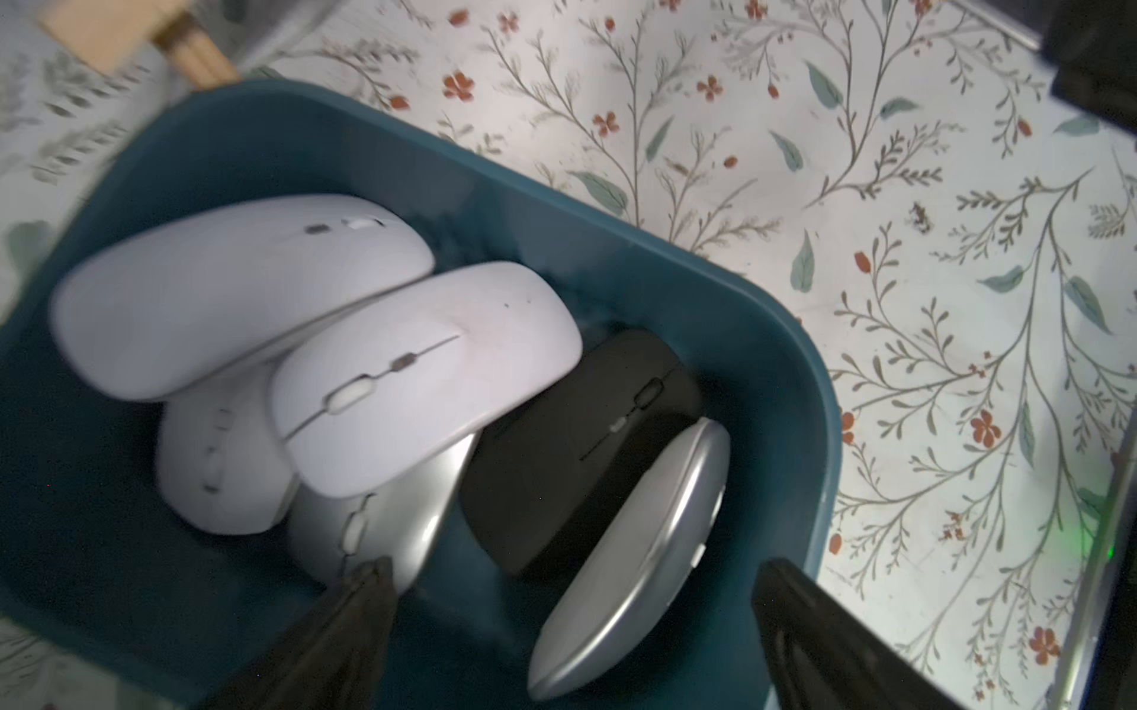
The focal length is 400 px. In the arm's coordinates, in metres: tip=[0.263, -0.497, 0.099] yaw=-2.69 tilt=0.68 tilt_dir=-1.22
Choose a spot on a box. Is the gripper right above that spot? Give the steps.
Box: at (768, 344)
Where the gripper would land: (556, 526)
Error right in the picture ≈ 0.069 m
Error up in the picture ≈ 0.059 m
Picture right, in the arm's axes = (cos(yaw), sin(yaw)) = (cos(-2.69), sin(-2.69)) = (-0.900, -0.436)
Picture up, in the arm's axes = (-sin(yaw), cos(yaw)) = (0.436, -0.900)
Move = error right × picture right + error up × picture up = 0.069 × (-0.900, -0.436) + 0.059 × (0.436, -0.900) = (-0.036, -0.083) m
Target = tip + move = (0.263, -0.497) + (-0.036, -0.083) = (0.227, -0.580) m
Length of the move = √((-0.036)² + (-0.083)²) = 0.090 m
Lined up (within 0.02 m)? 0.090 ≥ 0.02, so no
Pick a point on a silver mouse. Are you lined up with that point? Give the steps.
Silver mouse: at (641, 554)
Where the gripper would land: (556, 526)
Error right in the picture ≈ 0.026 m
Error up in the picture ≈ -0.002 m
Picture right, in the arm's axes = (cos(yaw), sin(yaw)) = (cos(-2.69), sin(-2.69)) = (-0.900, -0.436)
Picture up, in the arm's axes = (-sin(yaw), cos(yaw)) = (0.436, -0.900)
Move = error right × picture right + error up × picture up = 0.026 × (-0.900, -0.436) + (-0.002) × (0.436, -0.900) = (-0.024, -0.010) m
Target = tip + move = (0.263, -0.497) + (-0.024, -0.010) = (0.239, -0.507) m
Length of the move = √((-0.024)² + (-0.010)²) = 0.026 m
Lined up (within 0.02 m)? 0.026 ≥ 0.02, so no
